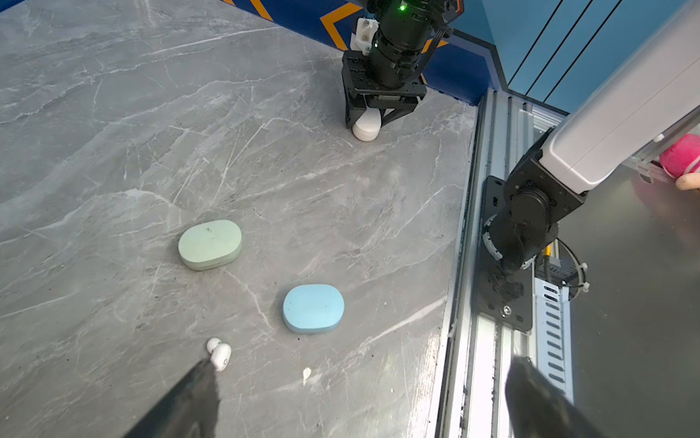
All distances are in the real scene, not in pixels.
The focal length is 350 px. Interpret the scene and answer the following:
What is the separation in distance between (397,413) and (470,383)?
0.085 m

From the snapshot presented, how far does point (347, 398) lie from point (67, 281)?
0.916ft

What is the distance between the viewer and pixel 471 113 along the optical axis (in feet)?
1.921

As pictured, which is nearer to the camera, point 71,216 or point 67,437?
point 67,437

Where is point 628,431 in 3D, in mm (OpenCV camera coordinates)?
(291, 204, 382)

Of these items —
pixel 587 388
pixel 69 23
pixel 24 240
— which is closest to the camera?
pixel 24 240

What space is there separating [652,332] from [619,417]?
0.128 metres

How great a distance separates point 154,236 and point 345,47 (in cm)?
47.9

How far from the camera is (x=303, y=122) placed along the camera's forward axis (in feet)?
1.640

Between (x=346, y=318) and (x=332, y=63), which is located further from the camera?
(x=332, y=63)

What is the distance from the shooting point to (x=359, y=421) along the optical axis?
0.340m

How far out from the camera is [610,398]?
15.53 inches

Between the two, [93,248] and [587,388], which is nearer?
[93,248]

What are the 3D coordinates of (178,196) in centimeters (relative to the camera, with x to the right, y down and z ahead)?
(-19.4, -2.6, 40.9)

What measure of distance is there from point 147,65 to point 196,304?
0.343m

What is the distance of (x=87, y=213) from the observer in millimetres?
381

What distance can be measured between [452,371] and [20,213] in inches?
18.18

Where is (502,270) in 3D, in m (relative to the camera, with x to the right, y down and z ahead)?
(0.186, 0.056, 0.434)

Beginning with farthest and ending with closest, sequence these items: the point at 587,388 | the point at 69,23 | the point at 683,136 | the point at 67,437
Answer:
1. the point at 683,136
2. the point at 69,23
3. the point at 587,388
4. the point at 67,437

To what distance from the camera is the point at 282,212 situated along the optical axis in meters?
0.425

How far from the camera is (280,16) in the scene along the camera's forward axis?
2.171 feet

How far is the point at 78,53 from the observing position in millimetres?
483

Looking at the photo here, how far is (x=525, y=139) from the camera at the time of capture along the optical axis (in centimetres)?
57.8
